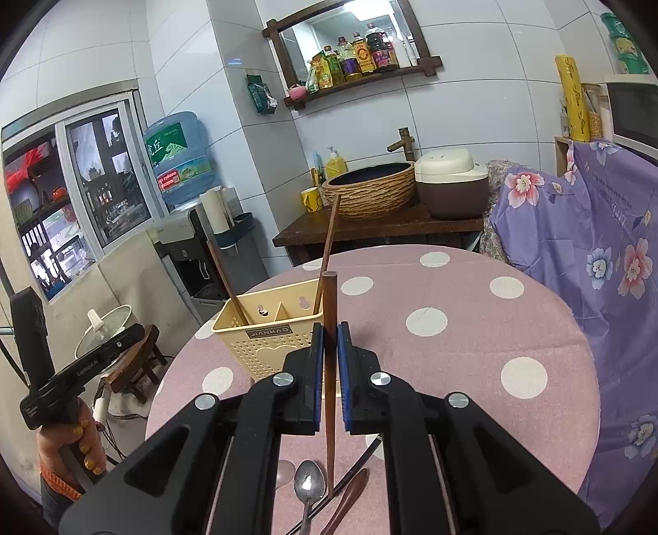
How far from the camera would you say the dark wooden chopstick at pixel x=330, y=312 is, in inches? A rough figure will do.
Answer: 5 inches
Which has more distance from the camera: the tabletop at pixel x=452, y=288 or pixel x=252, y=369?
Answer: the tabletop at pixel x=452, y=288
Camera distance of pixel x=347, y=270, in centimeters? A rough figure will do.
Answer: 62 centimeters
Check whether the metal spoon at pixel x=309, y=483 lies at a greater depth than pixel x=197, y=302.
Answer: no
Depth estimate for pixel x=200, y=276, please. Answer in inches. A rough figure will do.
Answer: 42 inches
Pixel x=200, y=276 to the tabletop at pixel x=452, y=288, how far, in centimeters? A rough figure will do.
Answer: 106 centimeters
